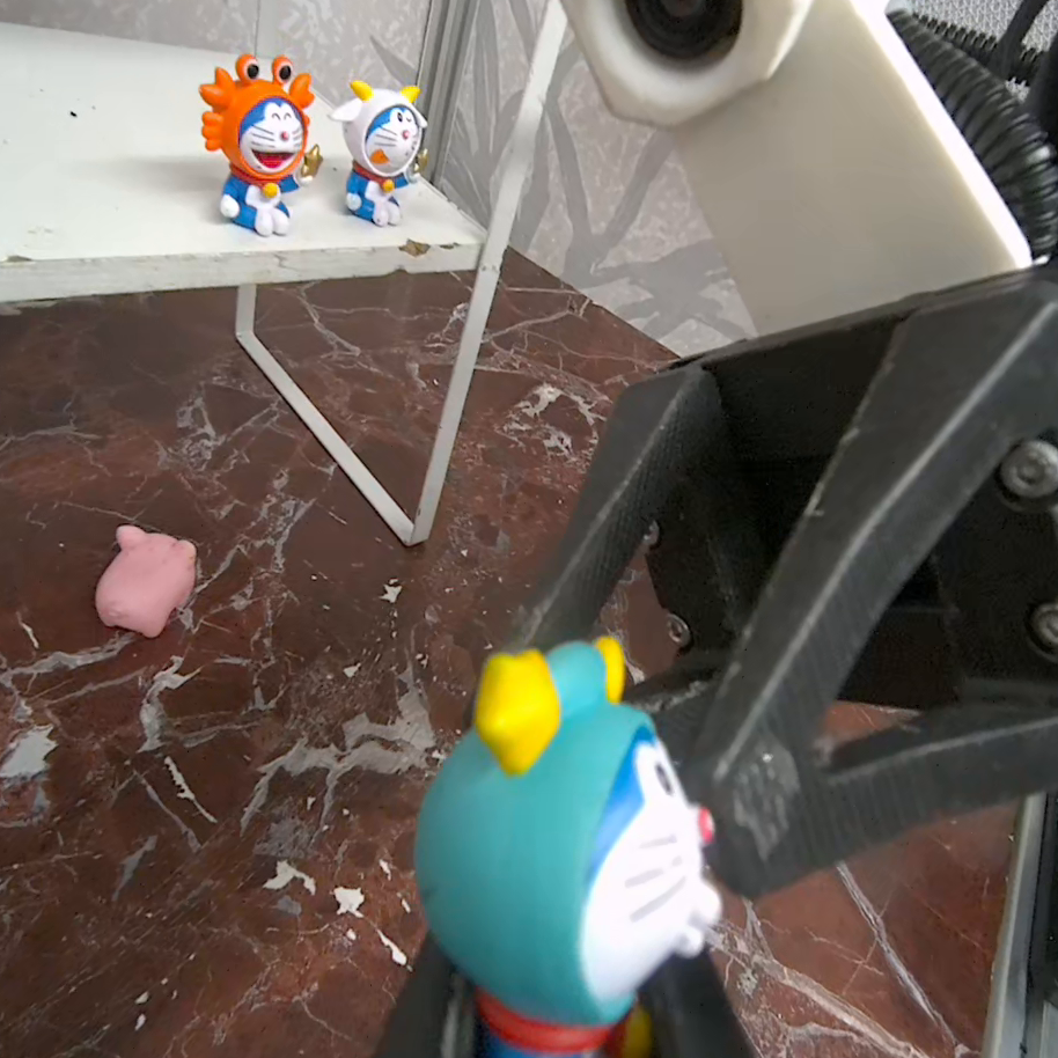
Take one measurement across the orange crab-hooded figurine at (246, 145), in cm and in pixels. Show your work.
Physical size ≈ 3.1 cm
Edges: (206, 147), (307, 143)
Size in the image = √((307 − 206)² + (147 − 143)²) = 101 px
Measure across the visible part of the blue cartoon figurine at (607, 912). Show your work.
Physical size ≈ 2.7 cm
Edges: (435, 936), (720, 898)
Size in the image = √((720 − 435)² + (936 − 898)²) = 288 px
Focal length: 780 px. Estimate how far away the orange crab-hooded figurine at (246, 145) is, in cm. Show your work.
Depth = focal length × physical size / size in the image = 780 × 3.1 / 101 = 23.9 cm
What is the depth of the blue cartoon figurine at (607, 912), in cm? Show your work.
Depth = focal length × physical size / size in the image = 780 × 2.7 / 288 = 7.3 cm
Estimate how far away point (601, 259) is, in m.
0.81
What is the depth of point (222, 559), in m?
0.37
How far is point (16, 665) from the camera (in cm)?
30.1
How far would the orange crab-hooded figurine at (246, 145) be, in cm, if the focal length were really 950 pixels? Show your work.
Depth = focal length × physical size / size in the image = 950 × 3.1 / 101 = 29.2 cm
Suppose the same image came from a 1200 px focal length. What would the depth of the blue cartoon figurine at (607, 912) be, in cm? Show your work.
Depth = focal length × physical size / size in the image = 1200 × 2.7 / 288 = 11.2 cm
